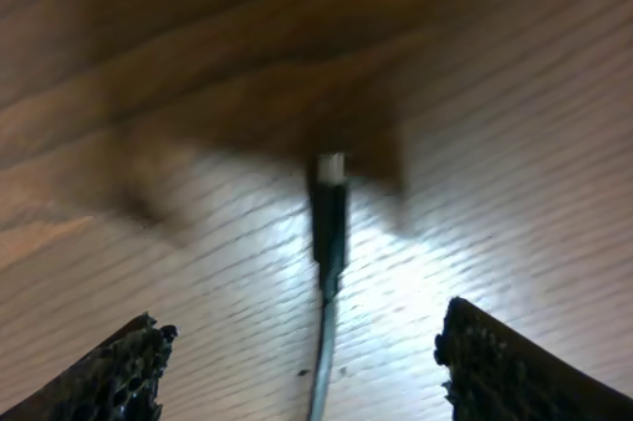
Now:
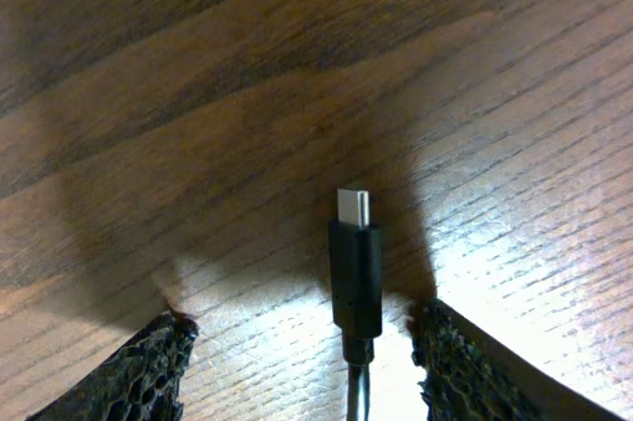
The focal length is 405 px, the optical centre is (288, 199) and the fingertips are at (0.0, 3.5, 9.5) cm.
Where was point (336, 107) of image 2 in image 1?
[321, 91]
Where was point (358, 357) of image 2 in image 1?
[328, 284]
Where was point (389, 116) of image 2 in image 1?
[363, 100]
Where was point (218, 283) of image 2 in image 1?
[219, 229]
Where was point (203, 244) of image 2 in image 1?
[211, 195]
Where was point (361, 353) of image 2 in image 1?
[330, 281]
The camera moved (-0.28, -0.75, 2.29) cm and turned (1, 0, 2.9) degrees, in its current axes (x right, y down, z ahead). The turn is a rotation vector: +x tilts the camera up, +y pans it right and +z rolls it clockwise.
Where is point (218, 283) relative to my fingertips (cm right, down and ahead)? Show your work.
In image 1: (219, 229)
Lens distortion: small
Corrected for the turn = (219, 229) rotated by (-1, 0, -2.9) degrees = (221, 240)
Disparity in y = 240 - 283 = -43 px
Pixels from centre = 240 - 199 = 41 px
Depth = (focal length * move down - pixels from centre * move ahead) / disparity = (405 * (-0.75) - 41 * 2.29) / (-43) = (-303.75 - 93.89) / (-43) = -397.64 / (-43) = 9.2 cm
Right of the camera = (x - centre x) * depth / focal length = (218 - 288) * 9.2 / 405 = -1.6 cm
Down from the camera = (y - centre y) * depth / focal length = (283 - 199) * 9.2 / 405 = 1.9 cm
From the fingertips = (right, down, depth) - fingertips = (-1.6, 1.9, 9.2) - (0.0, 3.5, 9.5) = (-1.6, -1.6, -0.3) cm
Is that point where the fingertips would close? maybe
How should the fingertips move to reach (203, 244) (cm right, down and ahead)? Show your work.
In image 1: (211, 195)
Lens distortion: small
Corrected for the turn = (211, 195) rotated by (-1, 0, -2.9) degrees = (211, 206)
Disparity in y = 206 - 244 = -38 px
Pixels from centre = 206 - 199 = 7 px
Depth = (focal length * move down - pixels from centre * move ahead) / disparity = (405 * (-0.75) - 7 * 2.29) / (-38) = (-303.75 - 16.03) / (-38) = -319.78 / (-38) = 8.4 cm
Right of the camera = (x - centre x) * depth / focal length = (203 - 288) * 8.4 / 405 = -1.8 cm
Down from the camera = (y - centre y) * depth / focal length = (244 - 199) * 8.4 / 405 = 0.9 cm
From the fingertips = (right, down, depth) - fingertips = (-1.8, 0.9, 8.4) - (0.0, 3.5, 9.5) = (-1.8, -2.6, -1.1) cm
Is that point where the fingertips would close? no
